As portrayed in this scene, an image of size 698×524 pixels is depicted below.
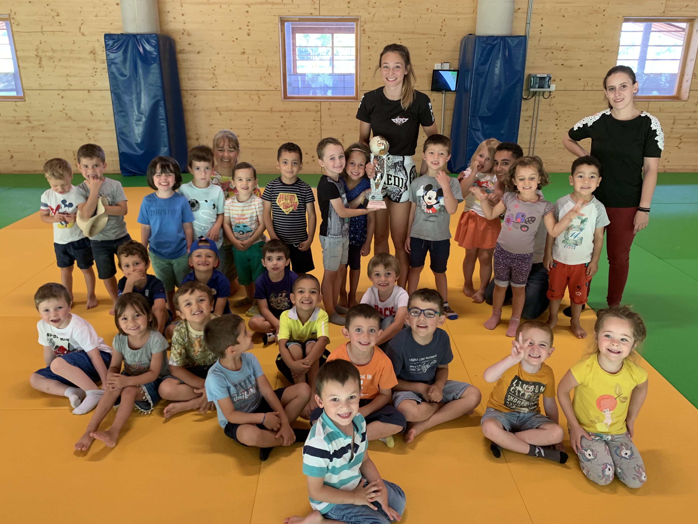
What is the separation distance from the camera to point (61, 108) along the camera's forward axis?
10614mm

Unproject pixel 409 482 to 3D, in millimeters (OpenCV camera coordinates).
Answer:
(357, 1298, 2978)

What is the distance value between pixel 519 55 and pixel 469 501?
9.10 meters

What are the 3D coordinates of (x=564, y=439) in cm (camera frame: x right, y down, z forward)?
(141, 116, 331)

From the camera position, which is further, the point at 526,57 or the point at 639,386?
the point at 526,57

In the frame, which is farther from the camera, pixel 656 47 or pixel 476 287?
pixel 656 47

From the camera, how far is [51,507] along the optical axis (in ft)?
9.11

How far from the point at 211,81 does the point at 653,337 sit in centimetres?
937

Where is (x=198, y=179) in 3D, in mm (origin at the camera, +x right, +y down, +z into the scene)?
(-1435, -784, 4804)

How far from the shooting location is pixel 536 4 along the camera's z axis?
33.0ft

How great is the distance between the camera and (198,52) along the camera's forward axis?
10370mm

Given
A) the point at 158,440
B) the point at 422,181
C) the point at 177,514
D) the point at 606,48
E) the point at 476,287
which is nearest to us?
the point at 177,514

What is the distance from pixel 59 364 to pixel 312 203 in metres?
2.41

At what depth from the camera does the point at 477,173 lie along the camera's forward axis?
16.7ft

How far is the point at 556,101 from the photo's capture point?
10.6 meters

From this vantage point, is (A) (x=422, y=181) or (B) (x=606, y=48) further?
(B) (x=606, y=48)

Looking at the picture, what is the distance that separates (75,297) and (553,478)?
4848 mm

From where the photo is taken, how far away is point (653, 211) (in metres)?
8.28

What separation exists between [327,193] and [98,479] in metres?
2.70

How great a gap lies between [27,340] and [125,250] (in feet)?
4.14

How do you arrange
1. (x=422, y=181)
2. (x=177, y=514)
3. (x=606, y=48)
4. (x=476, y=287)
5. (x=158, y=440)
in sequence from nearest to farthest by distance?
(x=177, y=514) → (x=158, y=440) → (x=422, y=181) → (x=476, y=287) → (x=606, y=48)

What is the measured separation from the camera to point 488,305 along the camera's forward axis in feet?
17.1

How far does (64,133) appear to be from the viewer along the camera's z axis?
1074cm
